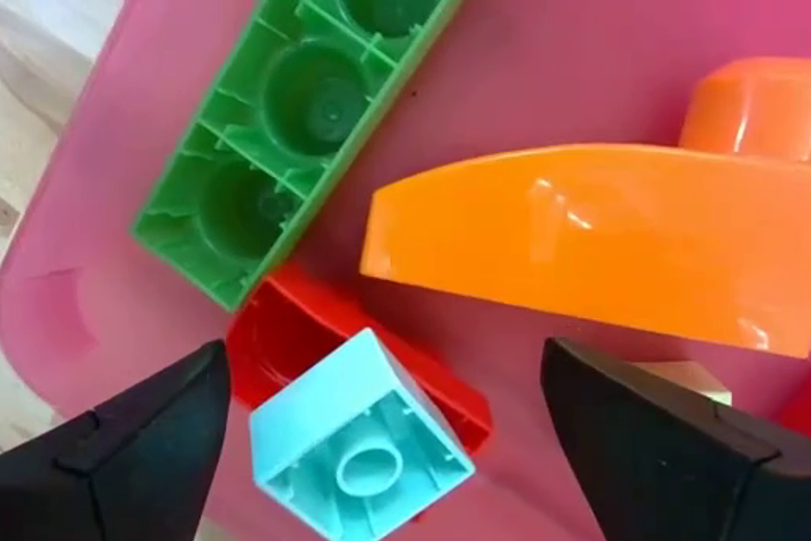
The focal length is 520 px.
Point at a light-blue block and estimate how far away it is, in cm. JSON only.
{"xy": [361, 443], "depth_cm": 9.2}
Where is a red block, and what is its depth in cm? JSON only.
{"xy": [282, 342], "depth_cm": 12.2}
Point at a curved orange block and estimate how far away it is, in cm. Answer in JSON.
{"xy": [606, 238], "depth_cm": 10.5}
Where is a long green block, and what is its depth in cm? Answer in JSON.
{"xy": [290, 135], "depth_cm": 11.9}
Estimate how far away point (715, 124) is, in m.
0.108
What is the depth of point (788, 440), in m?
0.064
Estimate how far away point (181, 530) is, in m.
0.081
